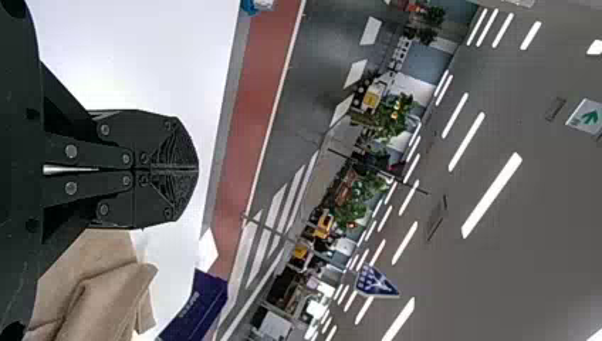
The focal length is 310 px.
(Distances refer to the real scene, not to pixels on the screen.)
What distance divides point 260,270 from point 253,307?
1785mm

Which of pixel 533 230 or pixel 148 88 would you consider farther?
pixel 533 230

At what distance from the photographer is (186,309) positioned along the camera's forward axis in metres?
2.121

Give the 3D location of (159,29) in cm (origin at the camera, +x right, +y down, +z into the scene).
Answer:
(-19.2, -19.0, 41.3)

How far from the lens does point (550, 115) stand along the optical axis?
3300 millimetres

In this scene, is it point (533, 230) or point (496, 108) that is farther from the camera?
point (496, 108)

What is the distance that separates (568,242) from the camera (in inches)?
90.15

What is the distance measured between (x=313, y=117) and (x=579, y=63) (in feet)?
10.986

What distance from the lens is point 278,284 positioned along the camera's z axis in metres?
9.366

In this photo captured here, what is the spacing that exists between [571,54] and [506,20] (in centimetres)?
463.1

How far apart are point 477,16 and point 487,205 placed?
1055.3cm

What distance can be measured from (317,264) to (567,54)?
854.3 centimetres

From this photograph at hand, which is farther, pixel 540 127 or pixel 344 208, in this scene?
pixel 344 208

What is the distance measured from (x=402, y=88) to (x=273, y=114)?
12108 mm

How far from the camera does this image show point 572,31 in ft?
12.259

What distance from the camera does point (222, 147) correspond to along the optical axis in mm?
2547

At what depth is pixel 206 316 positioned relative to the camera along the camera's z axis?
218.9 cm

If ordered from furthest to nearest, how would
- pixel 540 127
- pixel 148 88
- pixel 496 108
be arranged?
pixel 496 108 > pixel 540 127 > pixel 148 88

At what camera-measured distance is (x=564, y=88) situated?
3.338 meters

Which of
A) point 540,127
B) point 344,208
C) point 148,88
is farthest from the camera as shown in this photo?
point 344,208

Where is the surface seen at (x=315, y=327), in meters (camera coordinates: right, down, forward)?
(0.498, 5.356, 10.356)

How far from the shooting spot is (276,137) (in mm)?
3737

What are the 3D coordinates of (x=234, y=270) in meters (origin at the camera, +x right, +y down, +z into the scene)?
(-0.989, 1.516, 4.588)
